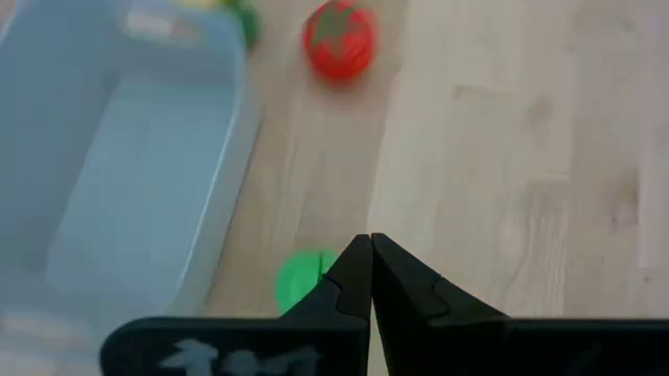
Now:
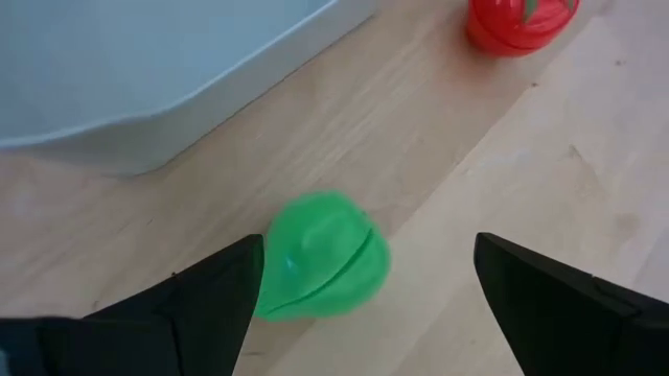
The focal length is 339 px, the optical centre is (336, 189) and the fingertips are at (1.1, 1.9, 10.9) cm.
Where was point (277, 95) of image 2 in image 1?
[241, 209]
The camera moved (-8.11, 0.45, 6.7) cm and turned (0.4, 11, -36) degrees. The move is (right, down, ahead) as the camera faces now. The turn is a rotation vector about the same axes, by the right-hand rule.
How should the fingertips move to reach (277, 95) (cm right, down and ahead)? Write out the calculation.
In image 1: (241, 209)
Lens distortion: small
With the camera's turn undone = (241, 209) rotated by (-0.4, -11, 36) degrees = (177, 128)
Disparity in x = 177 - 277 = -100 px
Pixels from centre = 177 - 336 = -159 px
Depth = (focal length · move right - pixels from centre · move ahead) / disparity = (339 · (-8.11) - (-159) · 6.7) / (-100) = (-2749.29 - (-1065.3)) / (-100) = -1683.99 / (-100) = 16.8 cm
Right of the camera = (x - centre x) · depth / focal length = (277 - 336) · 16.8 / 339 = -2.9 cm
Down from the camera = (y - centre y) · depth / focal length = (95 - 189) · 16.8 / 339 = -4.7 cm
Offset = (right, down, depth) - fingertips = (-2.9, -4.7, 16.8) - (1.1, 1.9, 10.9) = (-4.0, -6.6, 5.9) cm
Between the fingers? no
